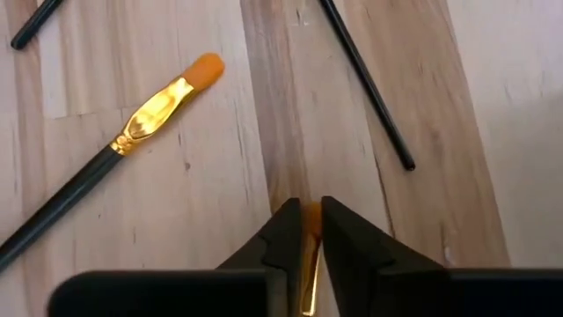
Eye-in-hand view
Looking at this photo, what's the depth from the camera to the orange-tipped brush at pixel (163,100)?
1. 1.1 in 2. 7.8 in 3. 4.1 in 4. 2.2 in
3
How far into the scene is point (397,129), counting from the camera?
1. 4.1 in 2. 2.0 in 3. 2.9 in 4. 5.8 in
1
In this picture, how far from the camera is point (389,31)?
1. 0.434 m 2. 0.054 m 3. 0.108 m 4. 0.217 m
3
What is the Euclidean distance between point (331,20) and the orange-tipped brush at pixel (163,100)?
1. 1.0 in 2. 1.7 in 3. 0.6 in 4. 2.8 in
4
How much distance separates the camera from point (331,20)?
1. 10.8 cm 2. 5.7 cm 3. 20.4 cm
1
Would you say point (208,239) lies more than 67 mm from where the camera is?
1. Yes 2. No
1
